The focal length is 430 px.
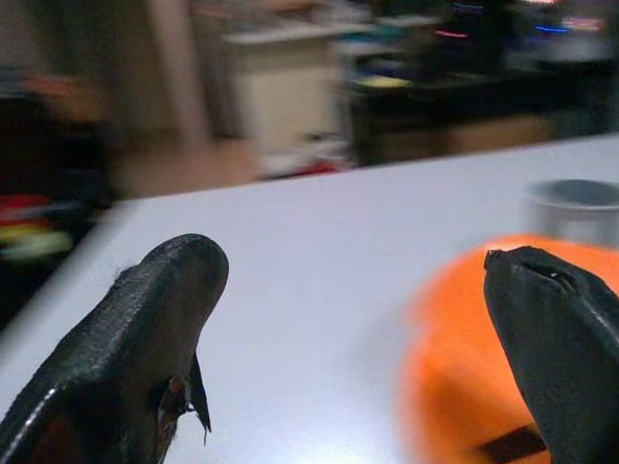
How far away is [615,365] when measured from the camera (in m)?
0.06

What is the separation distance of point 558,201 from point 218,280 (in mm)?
422

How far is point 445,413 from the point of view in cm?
25.2

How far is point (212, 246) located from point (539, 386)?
0.239ft

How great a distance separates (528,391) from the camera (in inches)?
3.23

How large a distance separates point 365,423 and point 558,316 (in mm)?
230

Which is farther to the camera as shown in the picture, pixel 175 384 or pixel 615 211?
pixel 615 211

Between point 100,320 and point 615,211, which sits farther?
point 615,211

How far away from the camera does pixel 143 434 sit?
0.07 m

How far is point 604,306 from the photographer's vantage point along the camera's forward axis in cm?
6.8

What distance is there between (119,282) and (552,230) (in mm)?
400

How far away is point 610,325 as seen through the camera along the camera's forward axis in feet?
0.21

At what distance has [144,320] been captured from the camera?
0.214 ft

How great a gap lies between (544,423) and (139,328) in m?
0.07

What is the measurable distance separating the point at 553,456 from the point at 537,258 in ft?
0.12

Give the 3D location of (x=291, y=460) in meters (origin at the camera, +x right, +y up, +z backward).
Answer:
(-0.011, -0.139, -0.261)

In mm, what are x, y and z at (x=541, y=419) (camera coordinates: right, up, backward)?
(43, -35, -78)

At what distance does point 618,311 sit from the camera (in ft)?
0.22

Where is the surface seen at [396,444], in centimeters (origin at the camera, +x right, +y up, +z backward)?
(5.2, -12.7, -25.6)

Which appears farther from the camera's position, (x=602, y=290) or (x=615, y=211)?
(x=615, y=211)

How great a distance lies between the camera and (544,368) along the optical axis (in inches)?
3.03
